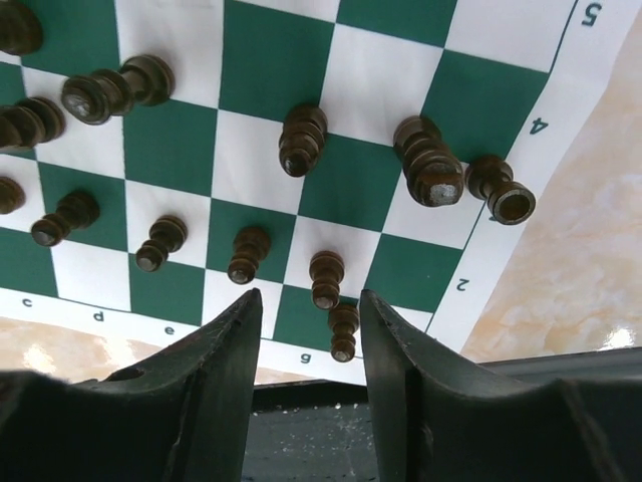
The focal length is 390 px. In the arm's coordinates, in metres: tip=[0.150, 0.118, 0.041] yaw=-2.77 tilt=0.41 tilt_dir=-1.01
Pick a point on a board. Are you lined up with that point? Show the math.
Board: at (509, 74)
Going straight down, the gripper lands at: (314, 277)
Error right in the image ≈ 0.066 m
Error up in the image ≈ 0.077 m
Image right, in the arm's axes = (cos(yaw), sin(yaw)) = (cos(-2.77), sin(-2.77)) = (-0.932, -0.363)
Image up, in the arm's axes = (-sin(yaw), cos(yaw)) = (0.363, -0.932)
Move = error right * image right + error up * image up = 0.066 * (-0.932, -0.363) + 0.077 * (0.363, -0.932) = (-0.034, -0.096) m
Goal = tip + move = (0.150, 0.118) + (-0.034, -0.096) = (0.116, 0.022) m
Distance to move = sqrt((-0.034)^2 + (-0.096)^2) = 0.102 m
Lined up (within 0.02 m)? 0.102 >= 0.02, so no
